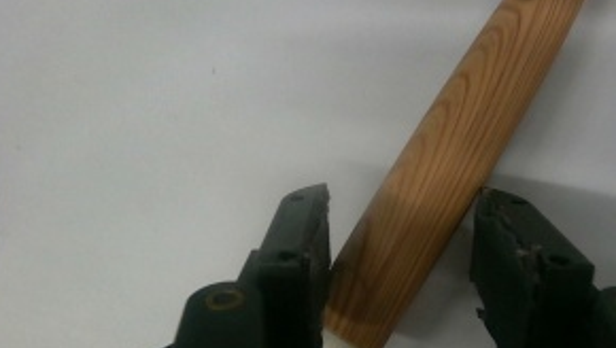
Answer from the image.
- Out of pixel (x=406, y=45) and pixel (x=162, y=177), which one is the farther away?
- pixel (x=162, y=177)
- Measured from the camera, is pixel (x=370, y=264) farther than pixel (x=160, y=221)? Write 1 for yes and 0 for no.
- 0
- How far would I have to move to get from pixel (x=370, y=264) to pixel (x=45, y=268) in a straight line?
- 14.6 cm
- What depth would a depth sensor at the camera report for pixel (x=73, y=289)?
- 17.5 cm
- Checking: how far is pixel (x=160, y=221) from pixel (x=347, y=62)?
- 8.3 cm
- Pixel (x=347, y=62) nearer to the lens than pixel (x=45, y=268)? Write 1 for yes and 0 for no.
- 1
